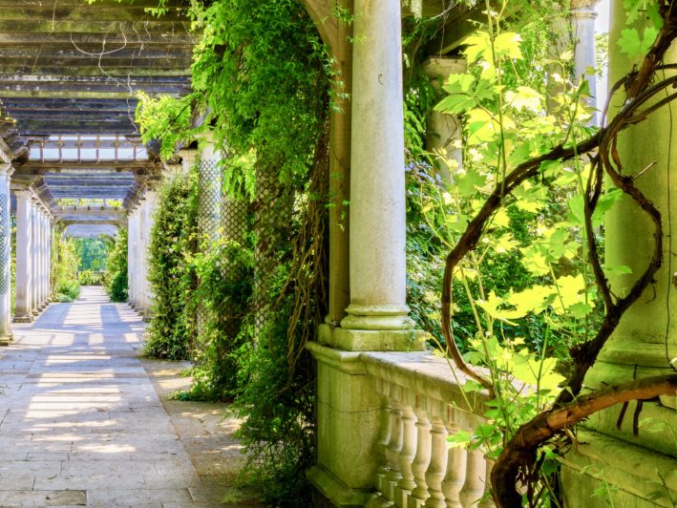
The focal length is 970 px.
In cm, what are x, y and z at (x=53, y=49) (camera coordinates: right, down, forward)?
(-310, -224, 1077)

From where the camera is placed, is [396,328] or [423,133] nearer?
[396,328]

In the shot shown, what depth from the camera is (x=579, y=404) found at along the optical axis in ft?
6.58

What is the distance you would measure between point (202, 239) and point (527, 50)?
7.16 meters

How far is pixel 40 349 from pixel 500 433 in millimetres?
15150

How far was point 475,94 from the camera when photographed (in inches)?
90.2

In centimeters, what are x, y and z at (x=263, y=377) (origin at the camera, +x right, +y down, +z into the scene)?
(-46, 76, 602)

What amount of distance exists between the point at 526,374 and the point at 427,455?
2.08 meters

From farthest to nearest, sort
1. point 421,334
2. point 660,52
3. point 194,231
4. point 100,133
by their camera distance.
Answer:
point 100,133, point 194,231, point 421,334, point 660,52

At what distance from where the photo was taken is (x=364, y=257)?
210 inches

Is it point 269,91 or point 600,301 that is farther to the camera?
point 269,91

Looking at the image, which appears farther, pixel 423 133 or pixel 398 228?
pixel 423 133

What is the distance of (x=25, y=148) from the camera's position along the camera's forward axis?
17627mm

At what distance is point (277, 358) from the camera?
6.03m

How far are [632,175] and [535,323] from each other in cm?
447

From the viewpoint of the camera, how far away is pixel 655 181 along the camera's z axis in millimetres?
2203

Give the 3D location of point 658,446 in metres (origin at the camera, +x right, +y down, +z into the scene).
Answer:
(0.67, 0.40, 2.00)

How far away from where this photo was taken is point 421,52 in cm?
960

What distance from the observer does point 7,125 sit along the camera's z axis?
15020mm

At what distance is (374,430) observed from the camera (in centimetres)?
512

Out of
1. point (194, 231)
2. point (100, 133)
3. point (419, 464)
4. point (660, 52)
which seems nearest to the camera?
point (660, 52)

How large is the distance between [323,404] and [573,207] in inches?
147

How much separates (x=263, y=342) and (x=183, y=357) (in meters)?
8.70
